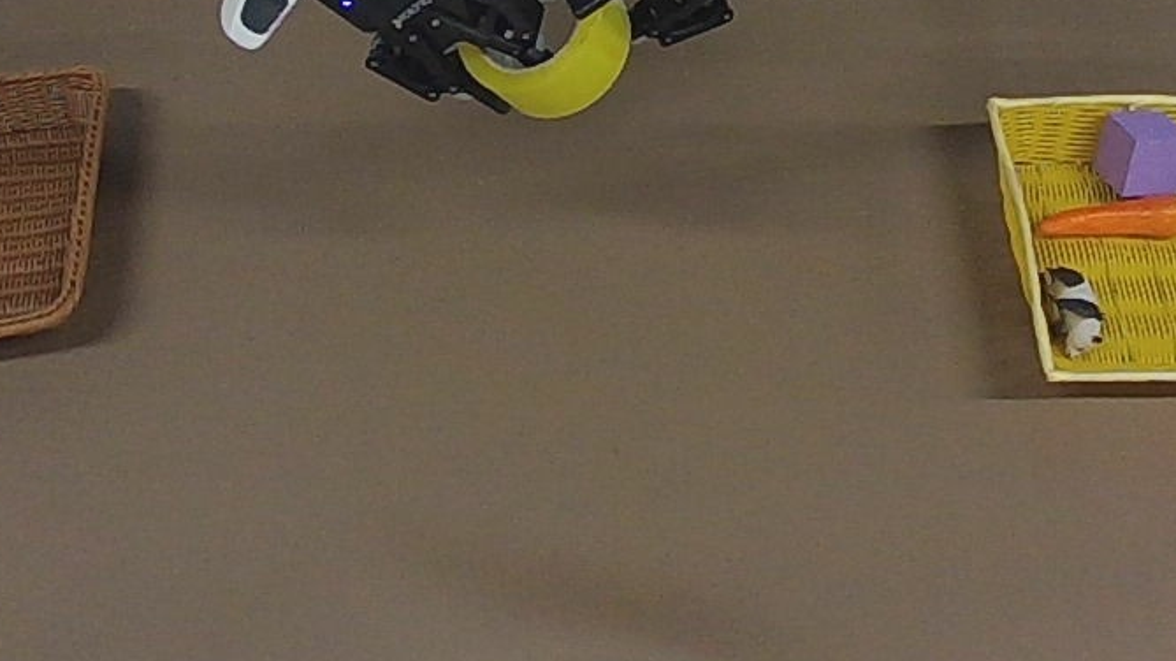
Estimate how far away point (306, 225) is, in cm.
104.2
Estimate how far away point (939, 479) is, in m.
0.90
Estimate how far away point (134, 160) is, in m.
1.08
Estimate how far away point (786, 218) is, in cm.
105.2
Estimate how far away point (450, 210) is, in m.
1.05
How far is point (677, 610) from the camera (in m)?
0.83
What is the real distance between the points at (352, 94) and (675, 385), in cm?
46.8
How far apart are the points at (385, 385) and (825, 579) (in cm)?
40.0
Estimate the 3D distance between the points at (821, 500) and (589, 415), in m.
0.20
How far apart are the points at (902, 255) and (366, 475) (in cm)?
52.6
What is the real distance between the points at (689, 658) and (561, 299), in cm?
32.8
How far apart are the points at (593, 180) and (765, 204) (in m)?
0.17
